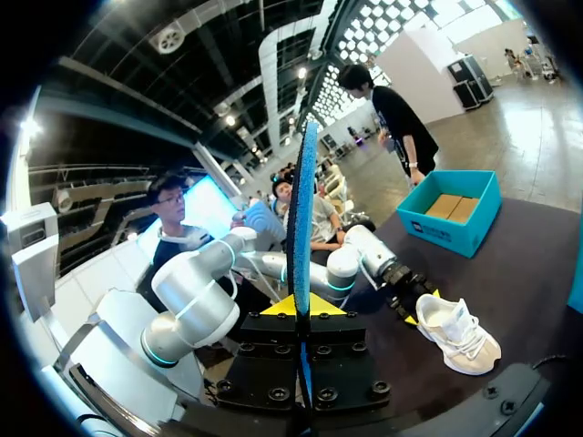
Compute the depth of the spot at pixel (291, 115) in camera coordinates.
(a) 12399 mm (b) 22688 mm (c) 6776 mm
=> (c) 6776 mm
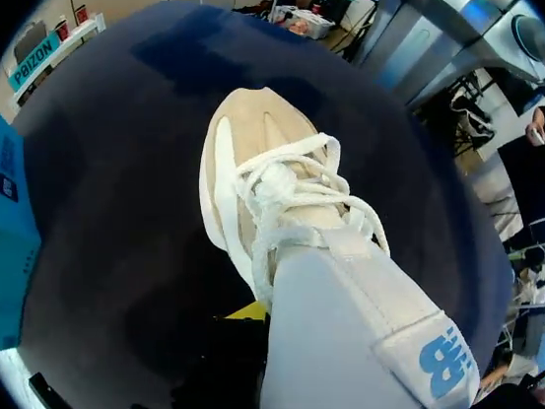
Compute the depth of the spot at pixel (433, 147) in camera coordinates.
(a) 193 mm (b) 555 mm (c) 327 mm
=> (c) 327 mm
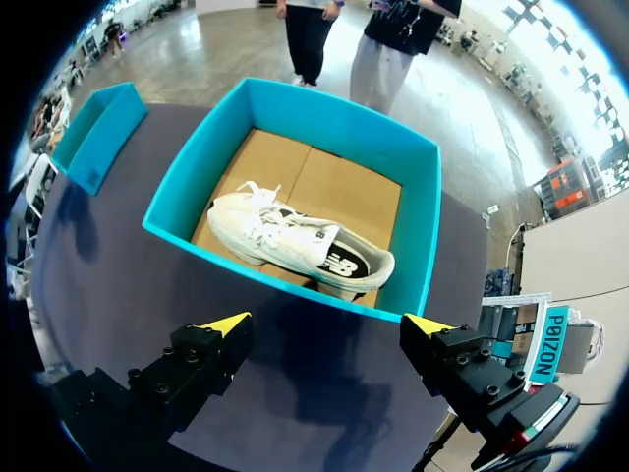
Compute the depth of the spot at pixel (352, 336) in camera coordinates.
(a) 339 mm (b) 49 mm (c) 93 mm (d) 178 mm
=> (a) 339 mm
